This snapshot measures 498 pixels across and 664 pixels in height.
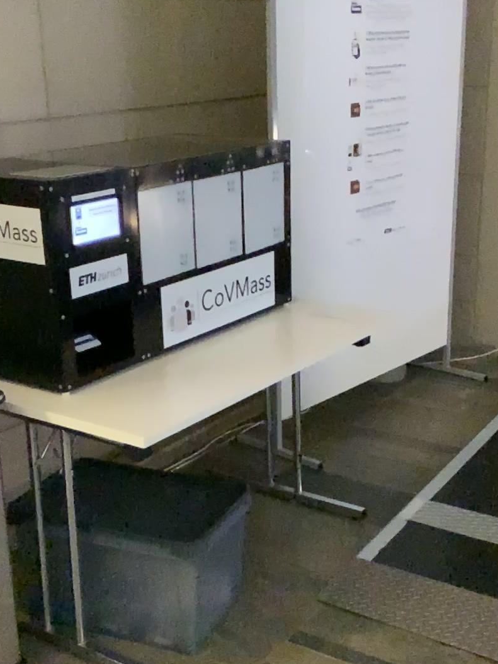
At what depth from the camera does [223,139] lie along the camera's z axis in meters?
4.32

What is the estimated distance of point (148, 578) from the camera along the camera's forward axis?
2602 mm

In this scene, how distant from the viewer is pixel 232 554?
2796 millimetres

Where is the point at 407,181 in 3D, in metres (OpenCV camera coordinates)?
(0.65, -0.62, 4.15)

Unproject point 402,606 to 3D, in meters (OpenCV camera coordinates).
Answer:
(0.43, 0.77, 2.77)

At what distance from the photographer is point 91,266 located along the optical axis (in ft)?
8.08

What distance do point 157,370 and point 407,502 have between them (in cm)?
113

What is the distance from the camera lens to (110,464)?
2829 mm

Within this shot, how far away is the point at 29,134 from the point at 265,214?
874 millimetres

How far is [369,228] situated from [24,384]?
1890 millimetres

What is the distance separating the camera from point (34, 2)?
3292mm

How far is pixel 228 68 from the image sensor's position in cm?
429

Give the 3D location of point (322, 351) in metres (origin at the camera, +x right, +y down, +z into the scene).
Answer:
(0.21, 0.05, 2.80)

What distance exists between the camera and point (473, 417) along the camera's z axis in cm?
407

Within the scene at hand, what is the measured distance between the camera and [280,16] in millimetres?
3410
